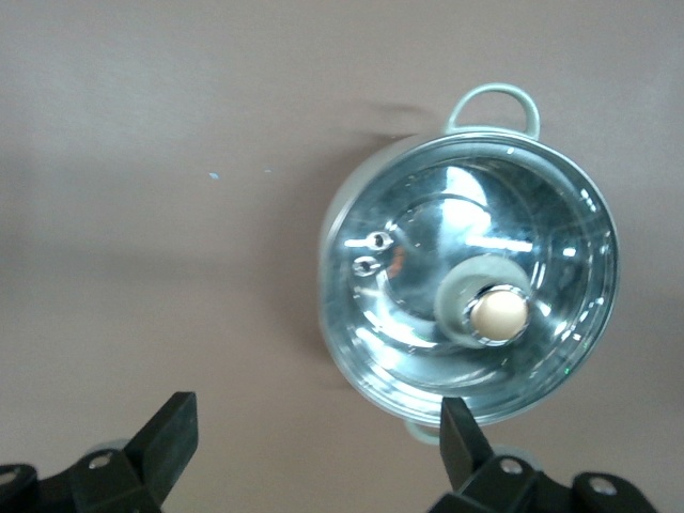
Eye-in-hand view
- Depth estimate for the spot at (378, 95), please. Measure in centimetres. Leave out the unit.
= 41.7
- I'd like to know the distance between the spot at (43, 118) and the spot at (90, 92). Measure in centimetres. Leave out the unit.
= 5.5
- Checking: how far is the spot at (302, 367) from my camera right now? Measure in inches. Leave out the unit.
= 19.2
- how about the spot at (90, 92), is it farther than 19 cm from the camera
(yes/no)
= Yes
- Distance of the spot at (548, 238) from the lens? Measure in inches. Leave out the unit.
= 14.6
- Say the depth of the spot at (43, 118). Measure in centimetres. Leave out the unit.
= 41.1
